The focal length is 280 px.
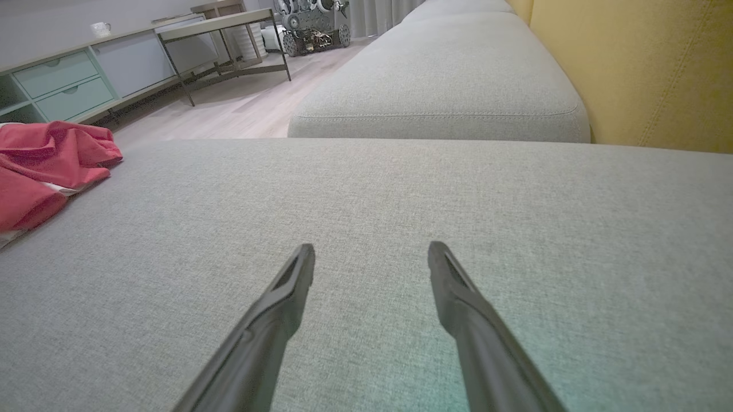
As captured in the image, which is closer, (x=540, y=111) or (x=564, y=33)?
(x=540, y=111)

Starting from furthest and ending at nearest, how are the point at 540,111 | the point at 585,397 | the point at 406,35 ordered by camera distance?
the point at 406,35, the point at 540,111, the point at 585,397

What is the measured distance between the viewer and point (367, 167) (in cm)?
27.8

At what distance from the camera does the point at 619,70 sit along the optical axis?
1.331ft

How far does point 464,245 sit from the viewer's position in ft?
0.589

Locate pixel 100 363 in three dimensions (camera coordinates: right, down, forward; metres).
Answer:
(-0.156, 0.078, 0.157)

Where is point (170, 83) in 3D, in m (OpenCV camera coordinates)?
(-1.535, -1.146, 2.153)

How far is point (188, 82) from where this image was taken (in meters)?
2.494

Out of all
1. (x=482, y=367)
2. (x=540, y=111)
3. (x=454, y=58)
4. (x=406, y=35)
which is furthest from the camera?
(x=406, y=35)

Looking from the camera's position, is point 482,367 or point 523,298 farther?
point 523,298

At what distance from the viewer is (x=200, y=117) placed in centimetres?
176.1

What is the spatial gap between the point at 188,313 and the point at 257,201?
4.45 inches

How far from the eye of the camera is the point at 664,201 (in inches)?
7.52

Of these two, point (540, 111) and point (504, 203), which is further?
point (540, 111)

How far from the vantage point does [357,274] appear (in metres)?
0.173

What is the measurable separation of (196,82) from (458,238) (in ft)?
10.303

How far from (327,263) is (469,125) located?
392mm

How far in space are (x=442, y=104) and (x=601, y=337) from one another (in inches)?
17.33

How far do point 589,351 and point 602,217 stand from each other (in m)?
0.103

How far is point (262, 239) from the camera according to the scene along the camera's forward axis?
0.212m

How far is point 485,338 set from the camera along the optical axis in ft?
0.224

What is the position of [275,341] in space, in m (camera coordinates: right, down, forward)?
(-0.024, 0.029, 0.073)

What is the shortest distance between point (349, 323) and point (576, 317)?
11.5 cm
